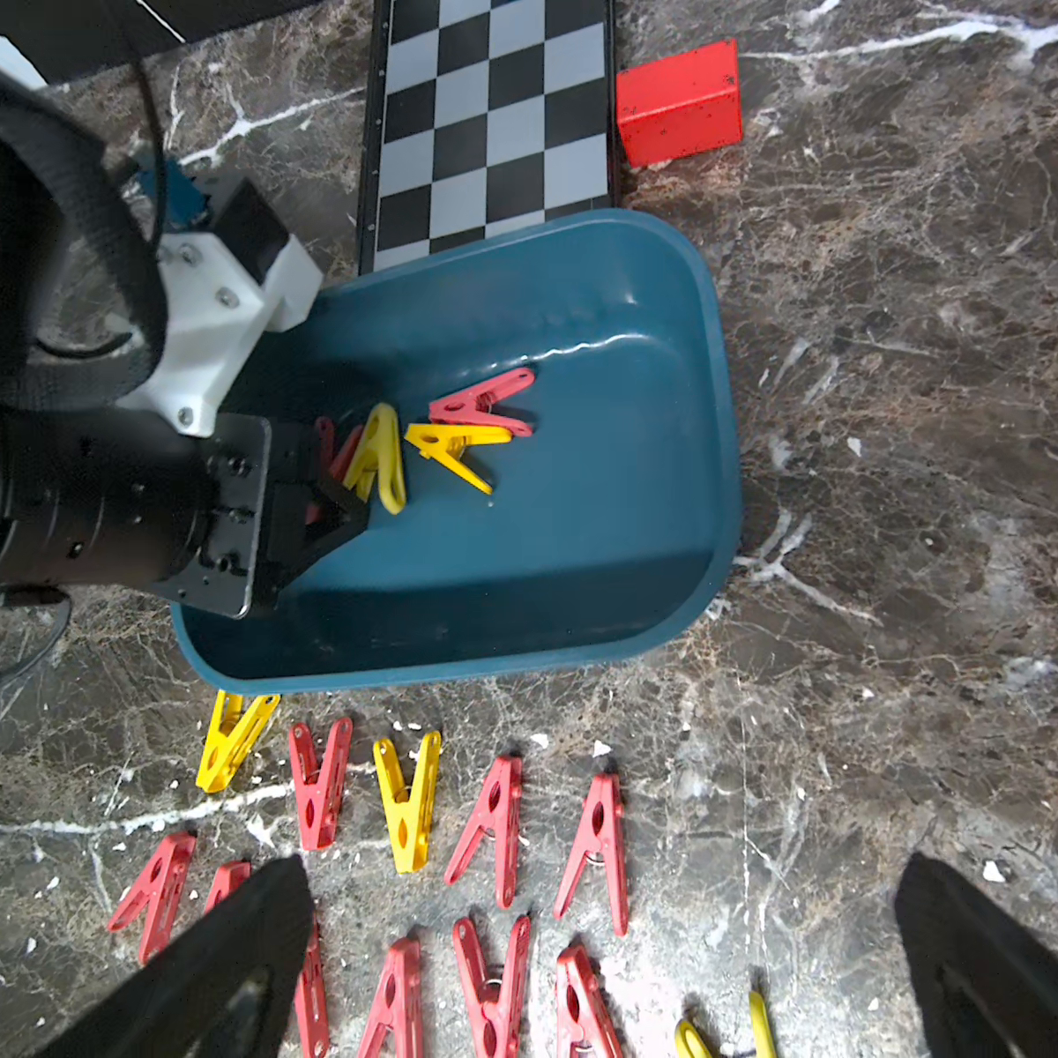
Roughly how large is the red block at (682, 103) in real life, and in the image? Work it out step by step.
Real span ≈ 5.8 cm
Edge pixels: (617, 120), (738, 90)
Span in pixels = √((738 - 617)² + (120 - 90)²) = 125 px
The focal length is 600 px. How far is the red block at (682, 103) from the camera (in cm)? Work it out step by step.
Distance = focal length · real span / span in pixels = 600 · 5.8 / 125 = 27.8 cm
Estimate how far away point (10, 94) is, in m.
0.118
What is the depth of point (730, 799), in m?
0.242
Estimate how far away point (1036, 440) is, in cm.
23.7
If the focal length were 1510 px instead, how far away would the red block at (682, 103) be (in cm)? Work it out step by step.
Distance = focal length · real span / span in pixels = 1510 · 5.8 / 125 = 70.1 cm
